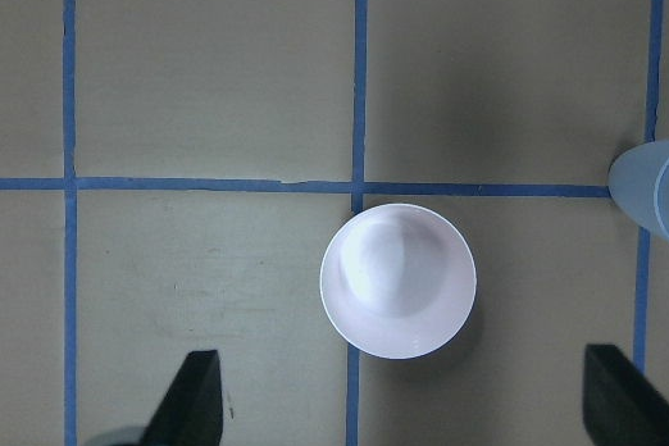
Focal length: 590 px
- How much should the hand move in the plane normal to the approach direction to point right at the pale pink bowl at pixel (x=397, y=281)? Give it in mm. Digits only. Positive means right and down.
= [23, 88]
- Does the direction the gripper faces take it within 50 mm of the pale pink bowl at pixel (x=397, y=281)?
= No.
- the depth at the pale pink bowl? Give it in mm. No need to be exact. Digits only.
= 485
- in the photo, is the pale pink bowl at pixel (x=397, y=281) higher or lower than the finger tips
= Higher.
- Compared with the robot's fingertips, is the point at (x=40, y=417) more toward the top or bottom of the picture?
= Bottom.
